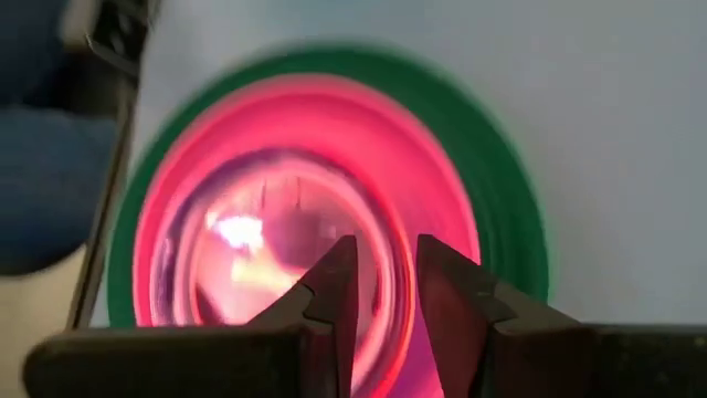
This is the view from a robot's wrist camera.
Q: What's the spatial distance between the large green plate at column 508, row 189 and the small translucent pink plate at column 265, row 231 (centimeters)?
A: 13.8 centimeters
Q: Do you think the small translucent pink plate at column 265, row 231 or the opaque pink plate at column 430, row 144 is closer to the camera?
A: the opaque pink plate
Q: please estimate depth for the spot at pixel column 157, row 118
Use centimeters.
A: 29.0 centimeters
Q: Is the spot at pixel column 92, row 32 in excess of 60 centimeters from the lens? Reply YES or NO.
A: NO
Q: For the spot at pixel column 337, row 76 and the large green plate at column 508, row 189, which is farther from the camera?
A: the spot at pixel column 337, row 76
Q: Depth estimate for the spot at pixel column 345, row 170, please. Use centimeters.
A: 20.4 centimeters
